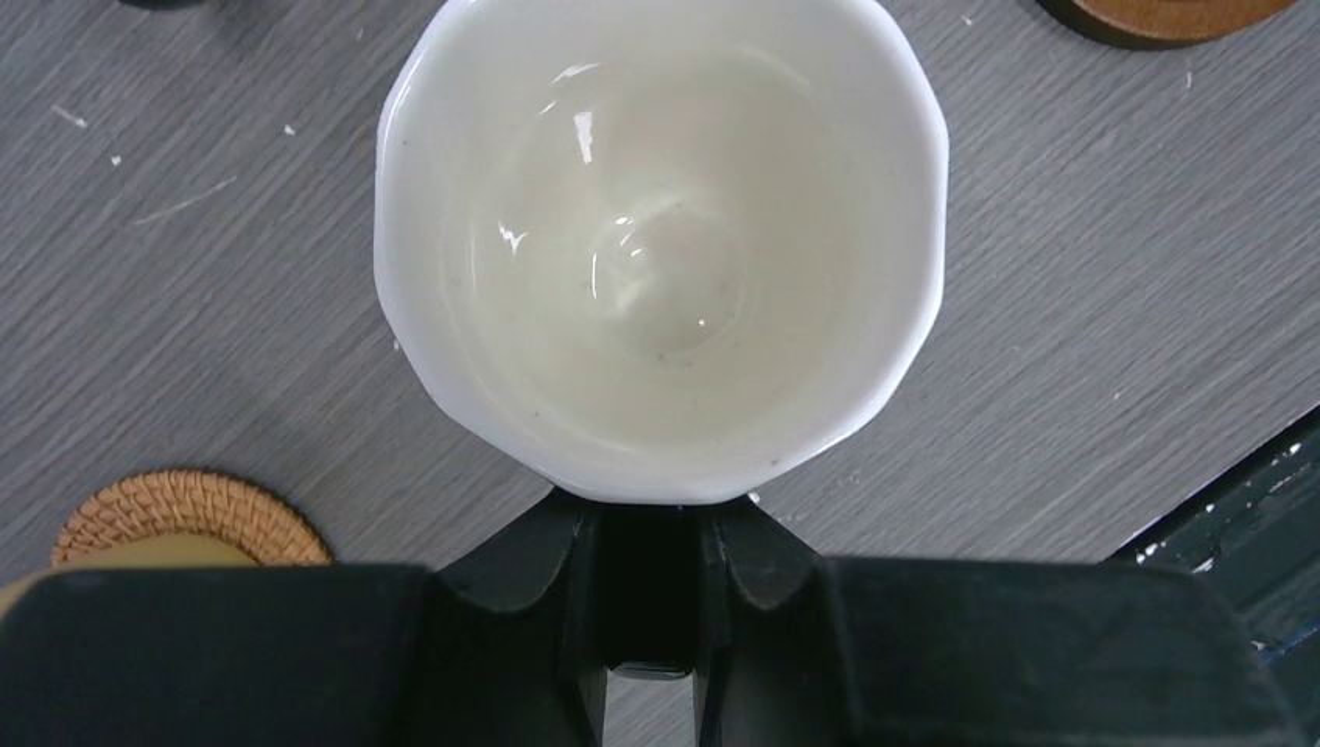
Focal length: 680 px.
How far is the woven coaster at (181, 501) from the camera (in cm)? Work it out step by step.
Actual size ≈ 7.8 cm
Opposite edges: (69, 518), (299, 517)
Size in the image = sqrt((299 - 69)^2 + (518 - 517)^2) = 230 px
Depth = focal length * actual size / size in the image = 680 * 7.8 / 230 = 23.1 cm
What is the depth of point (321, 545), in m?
0.231
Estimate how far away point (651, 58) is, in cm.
10.0
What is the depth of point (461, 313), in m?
0.103
